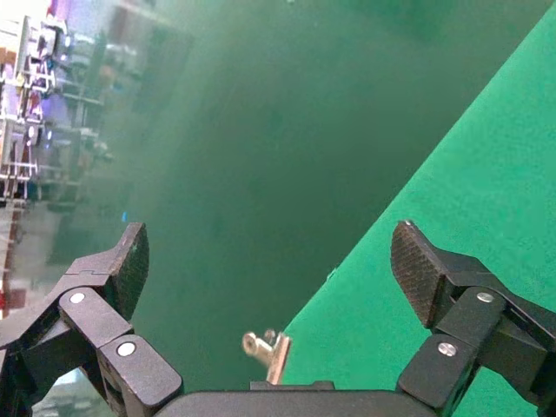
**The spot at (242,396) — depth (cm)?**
Approximately 6.9 cm.

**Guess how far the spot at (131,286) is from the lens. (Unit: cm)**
Maybe 13.0 cm.

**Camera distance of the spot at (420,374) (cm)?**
About 7.8 cm from the camera.

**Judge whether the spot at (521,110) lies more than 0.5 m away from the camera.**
No

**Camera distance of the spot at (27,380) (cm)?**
Its depth is about 8.9 cm.

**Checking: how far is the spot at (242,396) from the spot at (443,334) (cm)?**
It's about 5.1 cm.

